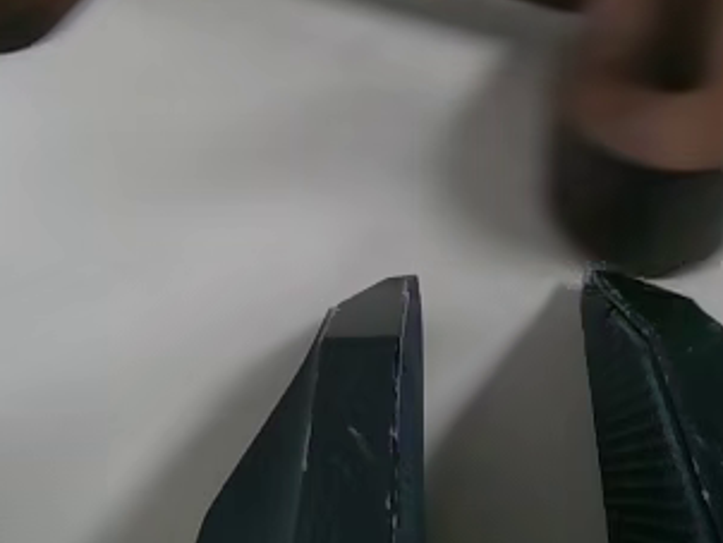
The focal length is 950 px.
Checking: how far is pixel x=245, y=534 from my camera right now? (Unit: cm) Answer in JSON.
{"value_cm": 6.7}

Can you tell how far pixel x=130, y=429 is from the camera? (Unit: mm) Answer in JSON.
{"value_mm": 101}

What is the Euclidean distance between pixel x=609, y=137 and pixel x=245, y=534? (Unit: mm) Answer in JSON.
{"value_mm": 54}

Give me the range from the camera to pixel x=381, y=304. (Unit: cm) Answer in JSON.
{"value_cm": 8.9}

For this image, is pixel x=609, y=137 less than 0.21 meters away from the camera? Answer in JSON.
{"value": true}

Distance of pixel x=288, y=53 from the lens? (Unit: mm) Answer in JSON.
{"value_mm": 127}

